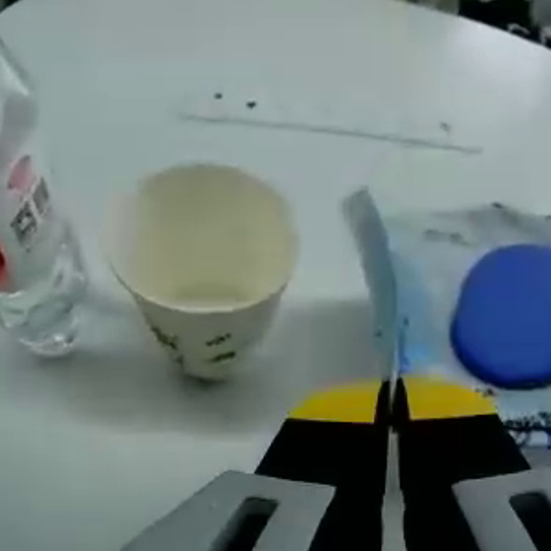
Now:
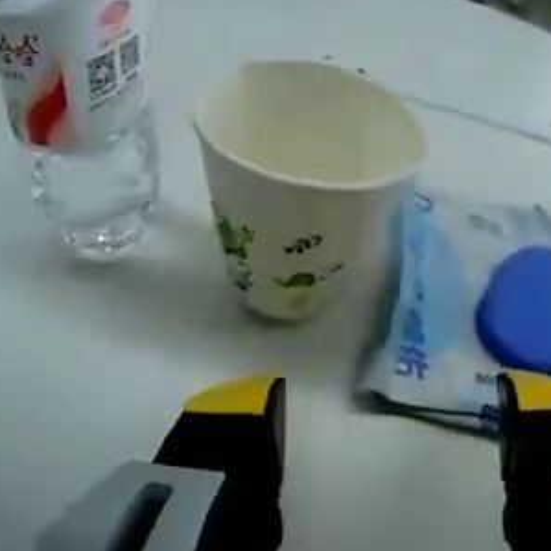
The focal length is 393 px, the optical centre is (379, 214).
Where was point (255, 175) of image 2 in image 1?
[170, 310]
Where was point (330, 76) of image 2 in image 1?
[214, 176]
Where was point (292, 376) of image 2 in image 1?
[235, 424]
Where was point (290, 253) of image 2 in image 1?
[210, 345]
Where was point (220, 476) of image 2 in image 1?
on the gripper
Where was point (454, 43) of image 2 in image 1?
[343, 49]
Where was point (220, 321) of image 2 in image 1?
[168, 389]
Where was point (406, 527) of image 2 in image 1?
hidden
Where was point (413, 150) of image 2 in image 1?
[291, 248]
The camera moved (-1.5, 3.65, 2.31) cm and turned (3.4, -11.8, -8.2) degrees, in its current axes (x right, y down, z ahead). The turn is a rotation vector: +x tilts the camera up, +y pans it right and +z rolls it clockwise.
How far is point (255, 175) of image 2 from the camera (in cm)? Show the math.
Match in image 1: (170, 310)
Lens distortion: too large to triangulate
Depth by eye: about 8.9 cm
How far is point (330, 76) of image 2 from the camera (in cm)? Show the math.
Match in image 1: (214, 176)
Lens distortion: too large to triangulate
Depth by eye: about 13.4 cm
